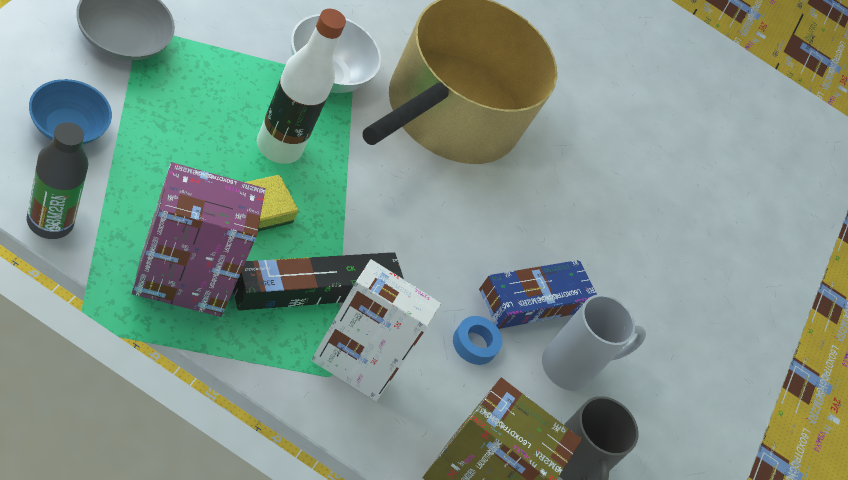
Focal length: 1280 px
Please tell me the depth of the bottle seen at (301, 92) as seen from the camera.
4.9 ft

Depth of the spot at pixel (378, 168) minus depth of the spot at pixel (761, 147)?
-1.0 ft

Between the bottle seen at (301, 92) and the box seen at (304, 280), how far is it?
0.7 ft

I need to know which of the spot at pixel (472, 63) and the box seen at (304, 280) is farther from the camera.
The spot at pixel (472, 63)

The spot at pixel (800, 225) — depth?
6.1 ft

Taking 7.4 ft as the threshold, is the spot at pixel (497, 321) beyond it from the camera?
No

